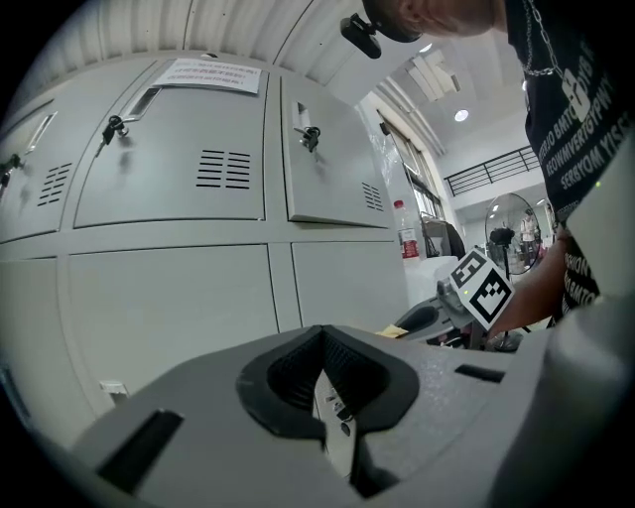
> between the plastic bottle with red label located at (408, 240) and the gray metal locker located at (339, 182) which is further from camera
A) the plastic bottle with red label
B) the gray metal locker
A
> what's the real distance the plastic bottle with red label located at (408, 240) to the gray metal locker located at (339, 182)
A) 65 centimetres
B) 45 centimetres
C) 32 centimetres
C
